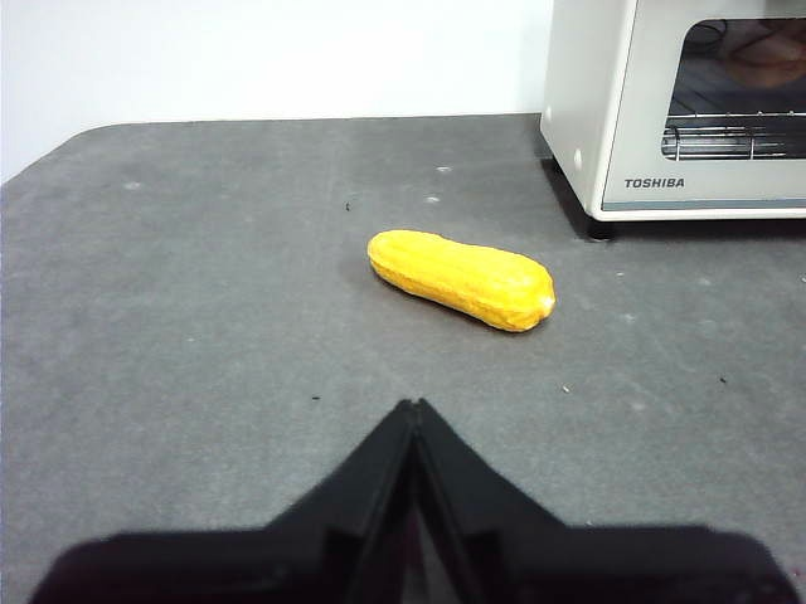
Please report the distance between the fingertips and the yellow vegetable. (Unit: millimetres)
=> 213 millimetres
